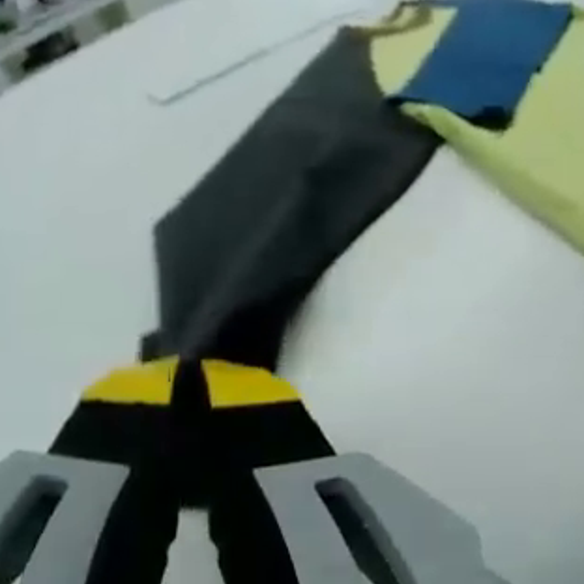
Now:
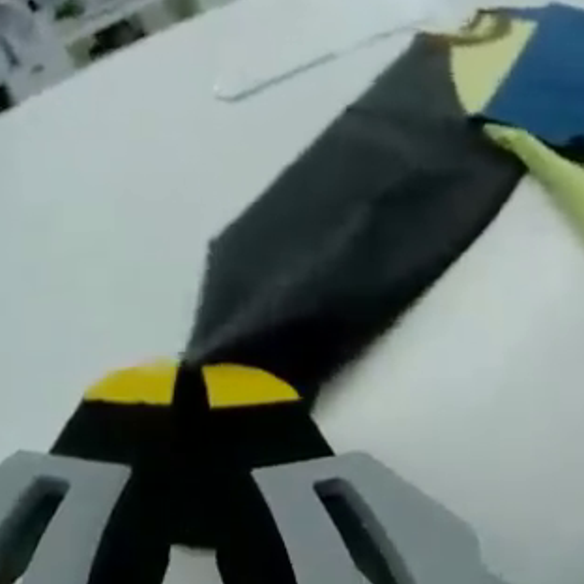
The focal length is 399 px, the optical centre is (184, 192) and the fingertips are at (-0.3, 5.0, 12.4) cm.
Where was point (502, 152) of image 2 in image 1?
[418, 127]
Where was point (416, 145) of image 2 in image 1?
[341, 126]
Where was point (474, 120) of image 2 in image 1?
[392, 101]
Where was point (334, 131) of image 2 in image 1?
[263, 122]
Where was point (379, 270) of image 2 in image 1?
[309, 239]
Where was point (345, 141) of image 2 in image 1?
[273, 129]
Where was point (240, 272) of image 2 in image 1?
[190, 256]
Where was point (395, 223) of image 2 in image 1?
[326, 199]
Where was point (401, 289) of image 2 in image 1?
[331, 254]
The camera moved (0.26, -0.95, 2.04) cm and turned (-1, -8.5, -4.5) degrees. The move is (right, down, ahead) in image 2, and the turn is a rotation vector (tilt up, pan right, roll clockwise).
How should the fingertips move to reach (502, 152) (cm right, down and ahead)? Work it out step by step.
In image 1: (418, 127)
Lens distortion: too large to triangulate
Estimated depth ≈ 16.7 cm
Right of the camera ≈ 17.5 cm
Down from the camera ≈ -2.2 cm
From the fingertips = (right, down, depth) - fingertips = (17.5, -2.2, 16.7) - (-0.3, 5.0, 12.4) = (17.8, -7.2, 4.3) cm
Between the fingers? no
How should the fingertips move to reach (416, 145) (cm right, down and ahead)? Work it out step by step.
In image 1: (341, 126)
Lens distortion: too large to triangulate
Estimated depth ≈ 20.1 cm
Right of the camera ≈ 13.3 cm
Down from the camera ≈ -2.7 cm
From the fingertips = (right, down, depth) - fingertips = (13.3, -2.7, 20.1) - (-0.3, 5.0, 12.4) = (13.6, -7.7, 7.7) cm
Between the fingers? no
